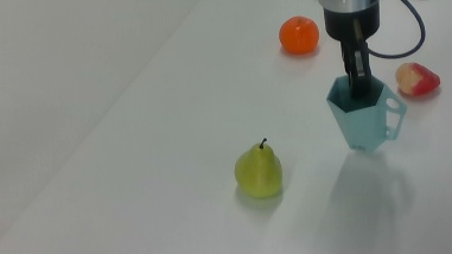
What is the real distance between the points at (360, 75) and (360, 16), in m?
0.08
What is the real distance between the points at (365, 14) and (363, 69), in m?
0.08
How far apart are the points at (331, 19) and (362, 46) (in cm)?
5.8
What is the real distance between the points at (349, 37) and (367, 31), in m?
0.03
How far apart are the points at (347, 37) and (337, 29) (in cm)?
1.7
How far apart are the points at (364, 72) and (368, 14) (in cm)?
8.0
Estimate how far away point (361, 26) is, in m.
0.96
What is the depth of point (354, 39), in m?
0.98
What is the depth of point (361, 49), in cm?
98.6
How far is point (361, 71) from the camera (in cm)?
98.6
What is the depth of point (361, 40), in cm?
97.7
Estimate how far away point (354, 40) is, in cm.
97.7
